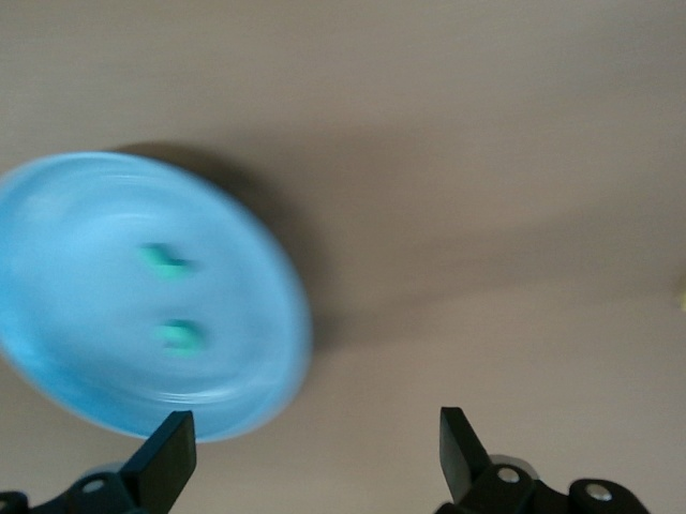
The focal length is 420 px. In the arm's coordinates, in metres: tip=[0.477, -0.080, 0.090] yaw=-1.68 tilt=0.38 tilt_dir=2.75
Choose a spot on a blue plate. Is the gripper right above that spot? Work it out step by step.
Blue plate: at (153, 300)
Where the gripper would land: (345, 294)
Gap right in the image ≈ -0.121 m
Gap up in the image ≈ -0.006 m
Image right, in the arm's axes = (cos(yaw), sin(yaw)) = (cos(-1.68), sin(-1.68)) = (-0.109, -0.994)
Image up, in the arm's axes = (-sin(yaw), cos(yaw)) = (0.994, -0.109)
Move = gap right * image right + gap up * image up = -0.121 * (-0.109, -0.994) + (-0.006) * (0.994, -0.109) = (0.007, 0.121) m
New position = tip + move = (0.477, -0.080) + (0.007, 0.121) = (0.484, 0.041) m
Distance to move = sqrt(0.007^2 + 0.121^2) = 0.121 m
Lined up (within 0.02 m)? 0.121 >= 0.02, so no
